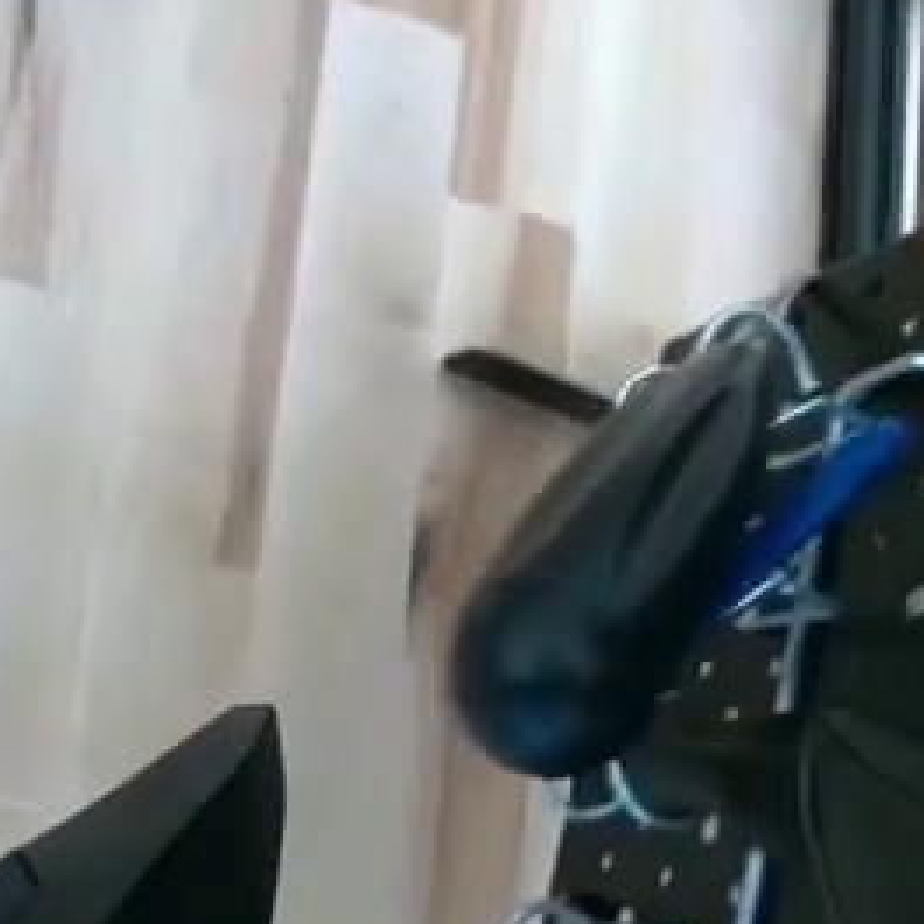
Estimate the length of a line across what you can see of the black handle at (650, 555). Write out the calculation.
Physical size ≈ 3.6 cm
Endpoints: (544, 493), (713, 592)
Size in pixels = √((713 − 544)² + (592 − 493)²) = 196 px
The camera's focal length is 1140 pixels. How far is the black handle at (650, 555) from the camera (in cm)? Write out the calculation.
Distance from the camera = focal length × physical size ÷ size in pixels = 1140 × 3.6 ÷ 196 = 20.9 cm
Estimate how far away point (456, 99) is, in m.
0.346
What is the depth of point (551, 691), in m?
0.191
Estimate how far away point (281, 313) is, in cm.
31.8
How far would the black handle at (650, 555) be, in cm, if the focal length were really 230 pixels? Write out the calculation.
Distance from the camera = focal length × physical size ÷ size in pixels = 230 × 3.6 ÷ 196 = 4.2 cm
